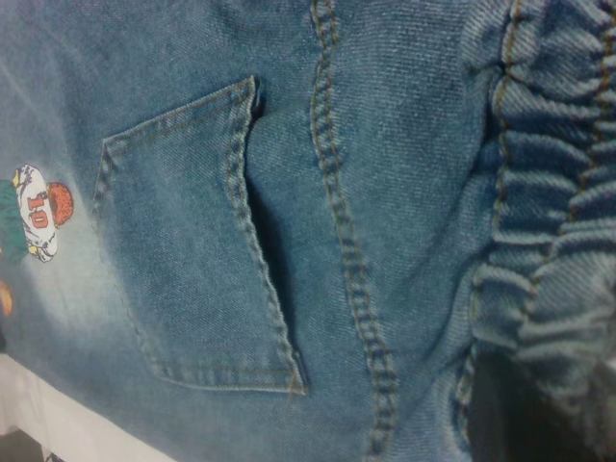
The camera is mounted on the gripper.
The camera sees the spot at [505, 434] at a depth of 8.4 cm.
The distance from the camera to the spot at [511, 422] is 8.8 cm.
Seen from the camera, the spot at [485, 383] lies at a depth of 10.2 cm.
